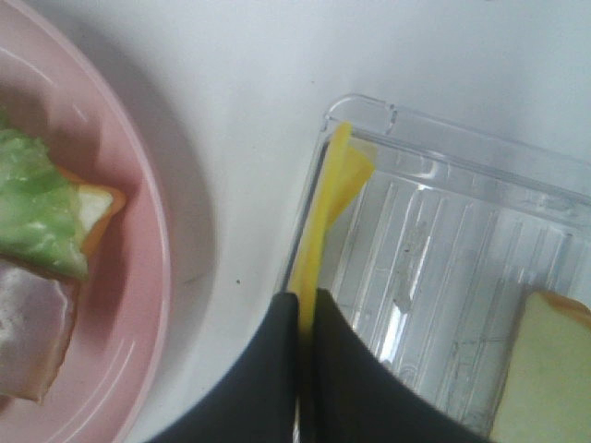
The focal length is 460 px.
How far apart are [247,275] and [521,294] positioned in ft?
0.37

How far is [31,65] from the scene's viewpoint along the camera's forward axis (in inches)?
6.47

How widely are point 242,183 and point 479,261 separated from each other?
10.3 cm

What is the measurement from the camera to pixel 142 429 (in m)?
0.19

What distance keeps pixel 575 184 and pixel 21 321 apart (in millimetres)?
213

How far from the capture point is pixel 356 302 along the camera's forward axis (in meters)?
0.19

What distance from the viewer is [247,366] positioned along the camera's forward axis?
0.08m

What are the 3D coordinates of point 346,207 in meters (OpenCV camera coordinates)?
(0.021, 0.001, 0.187)

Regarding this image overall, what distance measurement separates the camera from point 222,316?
18.8cm

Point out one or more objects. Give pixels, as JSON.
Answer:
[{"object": "yellow cheese slice", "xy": [325, 208]}]

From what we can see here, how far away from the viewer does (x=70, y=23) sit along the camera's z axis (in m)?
0.18

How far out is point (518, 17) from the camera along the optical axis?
18.7cm

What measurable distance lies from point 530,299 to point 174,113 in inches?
6.31

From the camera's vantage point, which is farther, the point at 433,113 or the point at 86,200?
the point at 433,113

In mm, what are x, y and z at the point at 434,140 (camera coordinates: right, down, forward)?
(56, -26, 187)

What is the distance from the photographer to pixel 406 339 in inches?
7.56

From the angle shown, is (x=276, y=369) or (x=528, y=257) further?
(x=528, y=257)

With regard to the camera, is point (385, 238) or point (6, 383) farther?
point (385, 238)
